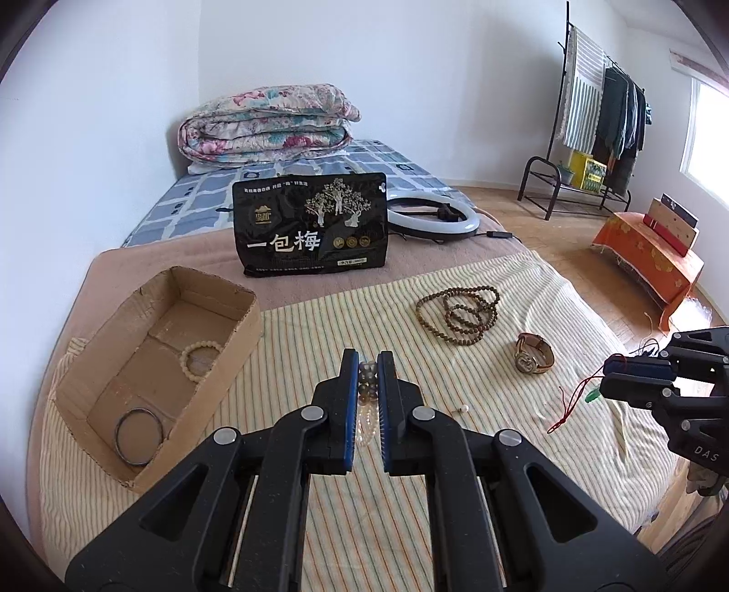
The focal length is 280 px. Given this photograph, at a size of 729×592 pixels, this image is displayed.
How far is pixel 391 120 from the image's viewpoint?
1.492m

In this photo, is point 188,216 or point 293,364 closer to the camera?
point 293,364

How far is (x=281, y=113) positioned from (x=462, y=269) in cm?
91.5

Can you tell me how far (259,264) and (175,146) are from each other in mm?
950

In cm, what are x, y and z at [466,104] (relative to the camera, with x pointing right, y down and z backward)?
(67.8, -122.0, -150.2)

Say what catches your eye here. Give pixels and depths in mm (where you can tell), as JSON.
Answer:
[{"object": "bead necklace", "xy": [367, 387]}, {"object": "orange-covered stand", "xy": [647, 260]}, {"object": "black snack bag", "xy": [310, 223], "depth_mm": 414}, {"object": "ring light", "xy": [433, 214]}, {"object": "brown bead strand", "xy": [460, 314]}, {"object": "clothes rack", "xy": [602, 128]}]

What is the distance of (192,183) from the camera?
865 millimetres

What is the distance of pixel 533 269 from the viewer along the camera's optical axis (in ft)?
1.581

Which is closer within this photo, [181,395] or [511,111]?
[181,395]

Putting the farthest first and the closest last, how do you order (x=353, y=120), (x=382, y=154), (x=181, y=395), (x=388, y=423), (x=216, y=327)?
(x=382, y=154) > (x=353, y=120) > (x=216, y=327) > (x=181, y=395) > (x=388, y=423)

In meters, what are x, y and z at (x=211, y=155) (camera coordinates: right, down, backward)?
(-0.607, -0.520, -0.898)

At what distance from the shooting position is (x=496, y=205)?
5.529 ft

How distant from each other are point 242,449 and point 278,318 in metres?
0.305

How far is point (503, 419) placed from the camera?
0.258 meters

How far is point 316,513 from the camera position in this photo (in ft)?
0.594

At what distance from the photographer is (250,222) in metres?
0.387

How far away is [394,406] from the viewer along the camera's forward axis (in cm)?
8.3

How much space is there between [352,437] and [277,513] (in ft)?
0.118
